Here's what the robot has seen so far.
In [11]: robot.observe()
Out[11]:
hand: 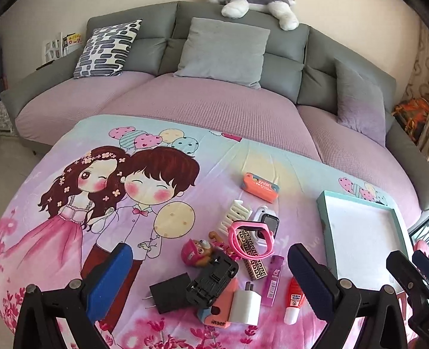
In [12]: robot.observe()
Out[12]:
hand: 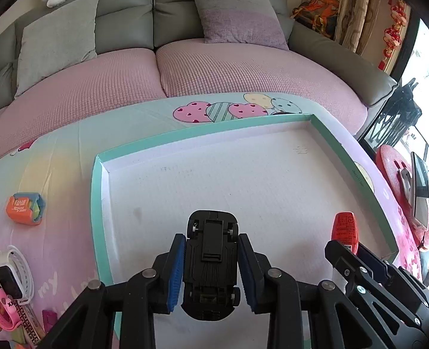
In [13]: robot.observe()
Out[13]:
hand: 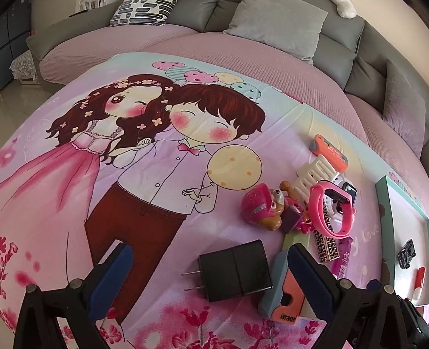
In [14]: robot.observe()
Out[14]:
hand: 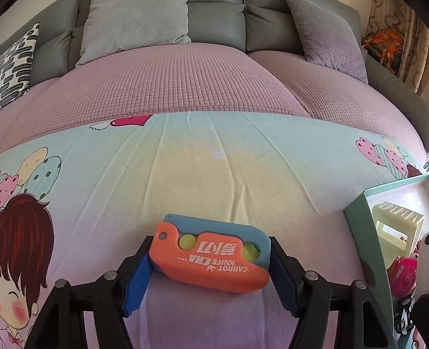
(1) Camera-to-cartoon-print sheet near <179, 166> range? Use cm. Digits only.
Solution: 15.0
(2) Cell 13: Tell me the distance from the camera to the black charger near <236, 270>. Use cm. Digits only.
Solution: 11.8
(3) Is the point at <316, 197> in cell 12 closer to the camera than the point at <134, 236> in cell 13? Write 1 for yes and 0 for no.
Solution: 0
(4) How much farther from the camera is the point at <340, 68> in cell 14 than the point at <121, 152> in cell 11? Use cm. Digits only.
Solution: 18.0
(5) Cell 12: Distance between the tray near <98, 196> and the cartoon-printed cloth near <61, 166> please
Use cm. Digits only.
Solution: 11.1
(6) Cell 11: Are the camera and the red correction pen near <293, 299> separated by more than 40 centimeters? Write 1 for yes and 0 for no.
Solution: 0
